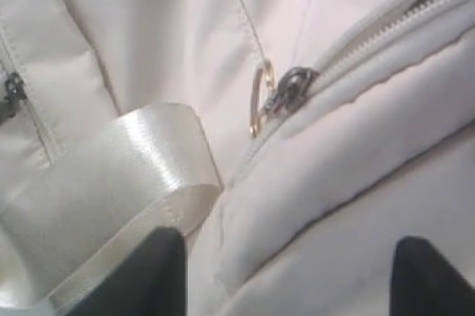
Estimate the left/right move needed to align the gripper with the zipper slider at (5,110). Give it in cm. Answer in a sentence. Answer: Taken left-right from the claw, the zipper slider at (5,110) is located 12.0 centimeters left.
the depth at the bag at (402,1) (cm)? Answer in a sentence. Answer: In this image, the depth of the bag at (402,1) is roughly 15.1 centimeters.
what is distance of the zipper slider at (5,110) to the camera
Give it in cm. Answer in a sentence. Answer: As far as I can tell, the zipper slider at (5,110) is 28.1 centimeters from the camera.
How much higher or lower than the tool line is the bag at (402,1), as seen by the wrist camera (cm)? Answer in a sentence. Answer: Seen from the wrist camera, the bag at (402,1) sits off the gripper axis vertically, at 4.2 centimeters up.
left or right of the jaws: the bag at (402,1)
Answer in a sentence. Answer: Compared with the jaws, the bag at (402,1) is off to the right.
